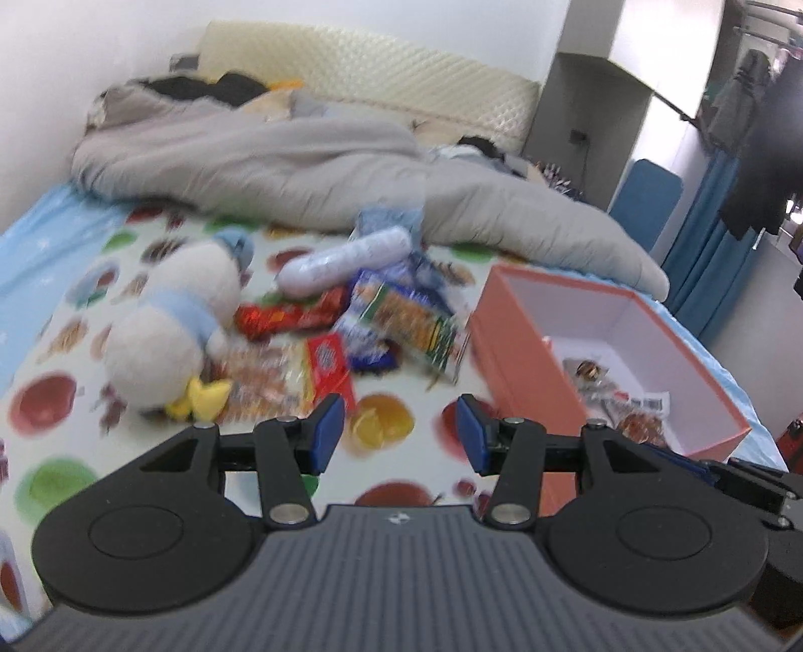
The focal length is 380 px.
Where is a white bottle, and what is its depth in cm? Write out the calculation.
Location: (307, 275)
Edges: (338, 245), (349, 278)
Apparent size = √((349 − 338)² + (278 − 245)²) = 35 px
True size ≈ 5.2 cm
Depth = focal length × true size / apparent size = 380 × 5.2 / 35 = 56.5 cm
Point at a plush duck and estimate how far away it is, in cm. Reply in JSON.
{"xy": [160, 347], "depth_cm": 28.2}
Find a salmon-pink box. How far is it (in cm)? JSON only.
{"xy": [586, 313], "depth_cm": 60.2}
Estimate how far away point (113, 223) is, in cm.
58.3
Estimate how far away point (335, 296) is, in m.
0.50
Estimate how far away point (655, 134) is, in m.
1.56
